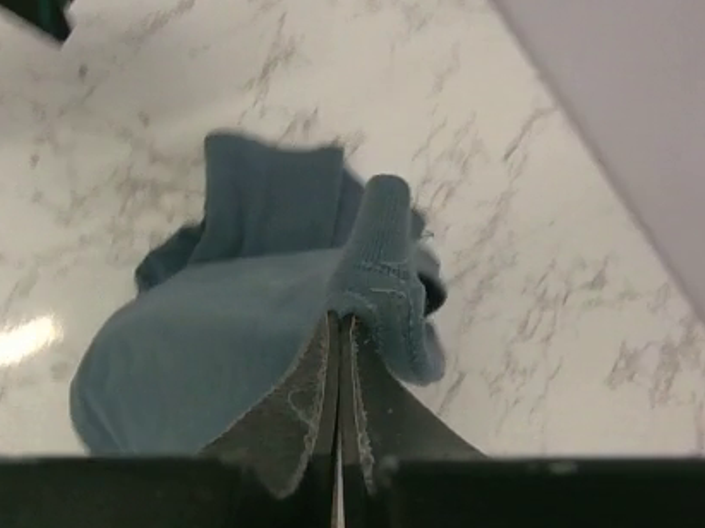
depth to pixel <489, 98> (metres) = 0.67
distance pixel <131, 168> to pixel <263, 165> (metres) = 0.11
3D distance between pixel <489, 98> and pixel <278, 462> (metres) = 0.64
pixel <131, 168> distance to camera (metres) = 0.53
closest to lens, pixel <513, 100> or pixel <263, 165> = pixel <263, 165>
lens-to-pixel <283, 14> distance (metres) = 0.63
